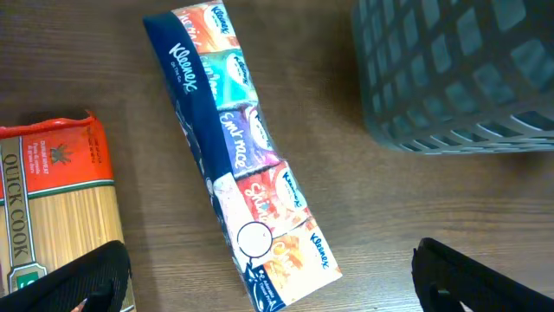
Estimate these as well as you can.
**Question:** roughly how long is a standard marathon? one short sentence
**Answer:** A marathon is about 42.2 km long.

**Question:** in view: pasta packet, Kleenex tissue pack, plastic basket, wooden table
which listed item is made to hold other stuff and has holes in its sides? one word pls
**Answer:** Basket

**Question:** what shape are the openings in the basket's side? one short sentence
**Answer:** They're roughly diamond-shaped.

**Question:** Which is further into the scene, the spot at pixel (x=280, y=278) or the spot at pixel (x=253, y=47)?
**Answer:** spot at pixel (x=253, y=47)

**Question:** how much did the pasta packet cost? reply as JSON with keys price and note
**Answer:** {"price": null, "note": "can't tell the price from a photo"}

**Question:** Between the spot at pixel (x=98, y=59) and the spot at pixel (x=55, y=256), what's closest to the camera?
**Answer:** spot at pixel (x=55, y=256)

